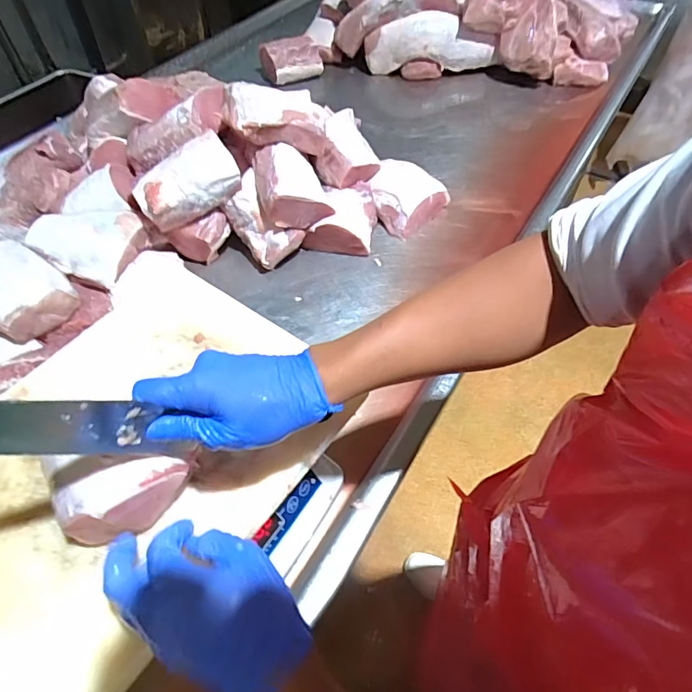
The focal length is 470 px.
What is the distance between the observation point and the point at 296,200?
772 millimetres

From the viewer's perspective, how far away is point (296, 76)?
1.299m

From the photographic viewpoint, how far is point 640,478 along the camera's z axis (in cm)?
20.1

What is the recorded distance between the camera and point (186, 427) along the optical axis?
34.9 centimetres

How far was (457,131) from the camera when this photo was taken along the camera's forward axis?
46.50 inches

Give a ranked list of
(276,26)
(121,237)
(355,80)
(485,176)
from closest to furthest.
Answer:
(121,237), (485,176), (355,80), (276,26)

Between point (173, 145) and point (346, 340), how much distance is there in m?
0.672

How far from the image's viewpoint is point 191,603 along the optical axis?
29.8 cm

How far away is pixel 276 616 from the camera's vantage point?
30.4 centimetres

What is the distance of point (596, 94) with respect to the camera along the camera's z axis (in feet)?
4.172

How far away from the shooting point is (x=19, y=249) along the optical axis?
73.7 cm

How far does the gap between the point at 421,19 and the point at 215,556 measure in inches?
54.19

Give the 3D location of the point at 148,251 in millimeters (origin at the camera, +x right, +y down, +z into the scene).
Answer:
(-344, -163, 814)

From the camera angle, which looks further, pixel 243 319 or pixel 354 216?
pixel 354 216

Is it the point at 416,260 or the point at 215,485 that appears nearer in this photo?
the point at 215,485

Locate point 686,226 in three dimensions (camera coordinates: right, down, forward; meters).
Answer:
(0.189, -0.067, 0.262)

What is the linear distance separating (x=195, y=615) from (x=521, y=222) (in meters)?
0.878

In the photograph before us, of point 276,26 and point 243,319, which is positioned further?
point 276,26

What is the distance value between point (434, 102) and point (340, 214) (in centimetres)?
73.7

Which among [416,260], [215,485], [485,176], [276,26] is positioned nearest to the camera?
[215,485]

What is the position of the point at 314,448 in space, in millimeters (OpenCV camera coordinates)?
(-30, 97, 444)

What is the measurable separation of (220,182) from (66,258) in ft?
0.891

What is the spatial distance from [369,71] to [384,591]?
1435mm
